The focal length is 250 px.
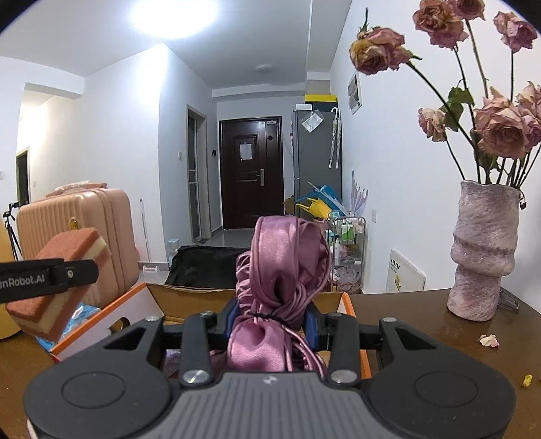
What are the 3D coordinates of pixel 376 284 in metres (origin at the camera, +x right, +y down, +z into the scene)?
(0.723, 0.279, 1.615)

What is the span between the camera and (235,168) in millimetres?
4665

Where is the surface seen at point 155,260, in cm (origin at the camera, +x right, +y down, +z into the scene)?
(-137.5, 20.0, 275.6)

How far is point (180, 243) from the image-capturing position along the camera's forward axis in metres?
3.15

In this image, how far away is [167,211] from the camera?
2756mm

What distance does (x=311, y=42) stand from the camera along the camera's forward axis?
219.0 centimetres

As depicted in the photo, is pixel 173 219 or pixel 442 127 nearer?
pixel 442 127

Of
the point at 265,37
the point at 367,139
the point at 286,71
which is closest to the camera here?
the point at 367,139

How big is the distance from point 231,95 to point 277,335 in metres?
4.90

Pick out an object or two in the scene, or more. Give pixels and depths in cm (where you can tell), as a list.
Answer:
- cardboard box [189,297]: 39.0 cm
- counter [422,324]
- yellow crumb [526,380]

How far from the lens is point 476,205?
0.30 metres

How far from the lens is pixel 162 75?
222.6cm

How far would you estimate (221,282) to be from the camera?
4.009 feet

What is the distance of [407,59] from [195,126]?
13.574 feet

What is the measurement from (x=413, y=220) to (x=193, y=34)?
9.684 feet

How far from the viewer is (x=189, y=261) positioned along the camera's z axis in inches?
49.82

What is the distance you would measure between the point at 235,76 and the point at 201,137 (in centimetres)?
121.3

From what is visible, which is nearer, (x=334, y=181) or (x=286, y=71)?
(x=334, y=181)
